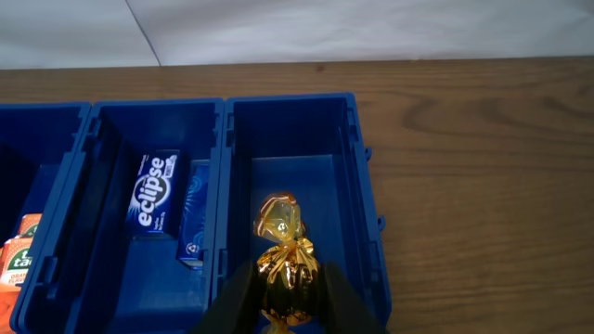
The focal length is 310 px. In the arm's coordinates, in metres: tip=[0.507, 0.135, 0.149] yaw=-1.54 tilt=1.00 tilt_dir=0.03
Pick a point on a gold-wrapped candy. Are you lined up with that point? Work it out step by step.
Gold-wrapped candy: at (285, 255)
Going straight down, the gripper lands at: (296, 263)
Gap right in the image ~ -0.004 m
Gap up in the image ~ 0.000 m
Image right, in the arm's axes = (cos(yaw), sin(yaw)) = (cos(-1.54), sin(-1.54)) = (0.031, -1.000)
Image up, in the arm's axes = (-sin(yaw), cos(yaw)) = (1.000, 0.031)
Move = gap right * image right + gap up * image up = -0.004 * (0.031, -1.000) + 0.000 * (1.000, 0.031) = (0.000, 0.004) m
New position = tip + move = (0.507, 0.135) + (0.000, 0.004) = (0.507, 0.139) m
Distance to move = sqrt(0.000**2 + 0.004**2) = 0.004 m
Lined up (within 0.02 m)? 0.004 < 0.02, so yes
